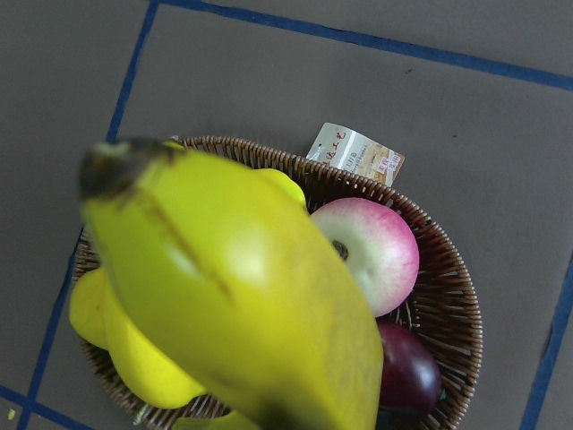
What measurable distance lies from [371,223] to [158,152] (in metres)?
0.184

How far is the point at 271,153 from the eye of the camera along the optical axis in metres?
0.309

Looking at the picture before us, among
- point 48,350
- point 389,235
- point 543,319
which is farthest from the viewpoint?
point 48,350

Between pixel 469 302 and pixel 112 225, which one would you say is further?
pixel 469 302

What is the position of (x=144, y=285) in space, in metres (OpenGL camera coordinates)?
(-0.033, -0.017, -0.096)

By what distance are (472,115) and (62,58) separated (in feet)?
1.250

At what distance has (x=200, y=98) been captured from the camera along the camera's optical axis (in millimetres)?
372

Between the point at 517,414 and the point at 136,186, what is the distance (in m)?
0.333

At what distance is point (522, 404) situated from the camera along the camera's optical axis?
0.307m

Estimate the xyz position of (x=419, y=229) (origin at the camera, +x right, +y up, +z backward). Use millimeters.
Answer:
(92, -11, -290)

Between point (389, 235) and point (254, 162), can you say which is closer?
point (389, 235)

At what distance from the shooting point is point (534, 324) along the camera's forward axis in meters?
0.309

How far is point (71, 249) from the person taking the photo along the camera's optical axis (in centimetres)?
38.8

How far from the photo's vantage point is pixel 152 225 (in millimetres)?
94

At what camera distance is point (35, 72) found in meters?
0.408

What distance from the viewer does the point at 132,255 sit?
0.095m

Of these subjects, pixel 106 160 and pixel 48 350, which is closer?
pixel 106 160

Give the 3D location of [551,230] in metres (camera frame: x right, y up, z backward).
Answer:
(0.198, -0.013, -0.311)

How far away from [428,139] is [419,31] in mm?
90

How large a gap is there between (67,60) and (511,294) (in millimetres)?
447

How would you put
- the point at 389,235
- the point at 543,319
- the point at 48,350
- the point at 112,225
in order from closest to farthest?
the point at 112,225 → the point at 389,235 → the point at 543,319 → the point at 48,350

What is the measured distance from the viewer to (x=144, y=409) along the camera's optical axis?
322 millimetres

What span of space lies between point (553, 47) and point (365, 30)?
0.476 feet
